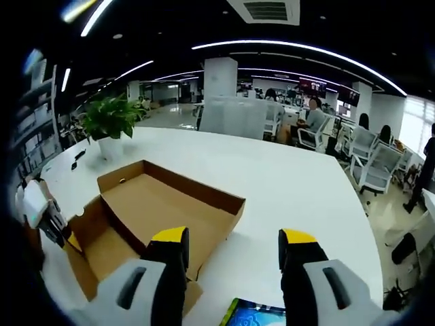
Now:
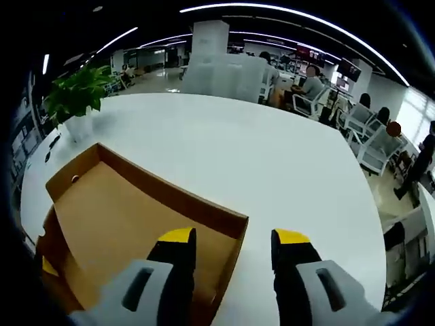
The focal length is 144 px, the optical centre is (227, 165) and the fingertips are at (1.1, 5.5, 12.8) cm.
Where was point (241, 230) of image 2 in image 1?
[238, 208]
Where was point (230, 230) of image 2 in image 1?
[231, 209]
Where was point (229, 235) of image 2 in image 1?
[230, 212]
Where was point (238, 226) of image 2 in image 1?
[237, 205]
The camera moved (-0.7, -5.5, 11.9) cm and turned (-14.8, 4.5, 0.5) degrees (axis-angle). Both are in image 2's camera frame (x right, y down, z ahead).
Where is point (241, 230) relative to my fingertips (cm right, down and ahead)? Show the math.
Match in image 1: (238, 208)
Lens distortion: small
With the camera's turn undone = (238, 208) rotated by (14.8, -4.5, -0.5) degrees = (227, 169)
Disparity in y = 169 − 230 = -61 px
Pixels from centre = 169 − 165 = 4 px
Depth = (focal length × move down − pixels from centre × move ahead) ÷ disparity = (144 × (-5.5) − 4 × 11.9) ÷ (-61) = (-792 − 47.6) ÷ (-61) = -839.6 ÷ (-61) = 13.8 cm
Right of the camera ≈ 1.4 cm
Down from the camera ≈ 6.7 cm
Offset = (right, down, depth) − fingertips = (1.4, 6.7, 13.8) − (1.1, 5.5, 12.8) = (0.3, 1.2, 1.0) cm
Between the fingers? maybe
